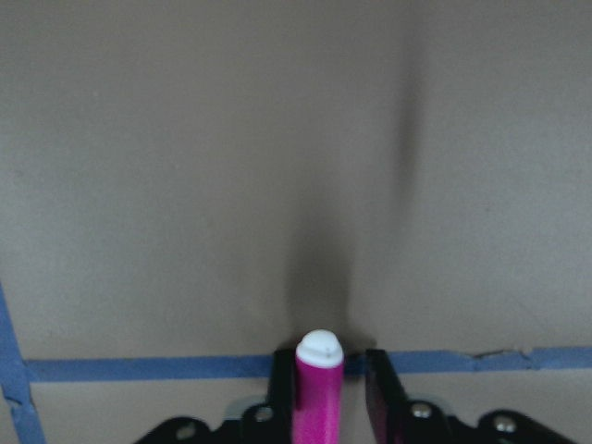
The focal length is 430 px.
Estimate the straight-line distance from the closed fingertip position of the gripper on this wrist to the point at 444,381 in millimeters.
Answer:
43

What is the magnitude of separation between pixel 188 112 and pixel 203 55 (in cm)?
1.6

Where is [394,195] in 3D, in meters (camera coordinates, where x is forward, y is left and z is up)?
(0.133, -0.030, 0.008)

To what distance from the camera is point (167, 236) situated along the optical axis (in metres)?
0.135

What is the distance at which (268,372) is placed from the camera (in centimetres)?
15.7

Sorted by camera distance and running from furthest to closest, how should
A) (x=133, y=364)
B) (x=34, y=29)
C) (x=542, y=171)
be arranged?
(x=133, y=364), (x=542, y=171), (x=34, y=29)

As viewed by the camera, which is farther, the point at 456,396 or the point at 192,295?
the point at 456,396

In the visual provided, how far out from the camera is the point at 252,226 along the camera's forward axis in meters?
0.135

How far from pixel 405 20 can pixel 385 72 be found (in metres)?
0.014

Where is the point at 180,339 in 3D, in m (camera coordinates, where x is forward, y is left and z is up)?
(0.150, 0.041, -0.041)

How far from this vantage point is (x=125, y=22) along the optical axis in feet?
0.369

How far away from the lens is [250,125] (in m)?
0.124

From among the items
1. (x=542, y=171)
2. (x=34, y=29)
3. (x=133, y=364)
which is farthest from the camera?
(x=133, y=364)

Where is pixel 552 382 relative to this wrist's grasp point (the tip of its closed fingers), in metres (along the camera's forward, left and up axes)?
(0.004, -0.086, -0.004)

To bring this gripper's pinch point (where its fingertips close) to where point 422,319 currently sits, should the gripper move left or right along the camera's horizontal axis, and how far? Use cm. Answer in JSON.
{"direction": "right", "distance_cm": 3.2}

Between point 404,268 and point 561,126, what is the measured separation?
0.208ft

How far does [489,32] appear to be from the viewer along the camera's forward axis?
0.384ft

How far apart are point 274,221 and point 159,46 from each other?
0.059m

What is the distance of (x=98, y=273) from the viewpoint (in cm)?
13.9

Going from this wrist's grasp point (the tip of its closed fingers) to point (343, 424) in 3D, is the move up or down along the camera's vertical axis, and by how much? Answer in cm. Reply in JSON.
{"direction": "down", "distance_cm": 2.1}

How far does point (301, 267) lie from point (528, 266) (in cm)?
7.7

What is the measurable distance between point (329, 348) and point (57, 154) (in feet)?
0.337

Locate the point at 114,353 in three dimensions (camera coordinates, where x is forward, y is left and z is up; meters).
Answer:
(0.151, 0.065, -0.046)

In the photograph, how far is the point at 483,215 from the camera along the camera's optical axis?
5.40 inches

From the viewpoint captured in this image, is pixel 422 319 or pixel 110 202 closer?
pixel 110 202

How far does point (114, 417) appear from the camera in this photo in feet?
0.531

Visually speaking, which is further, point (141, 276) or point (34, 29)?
point (141, 276)
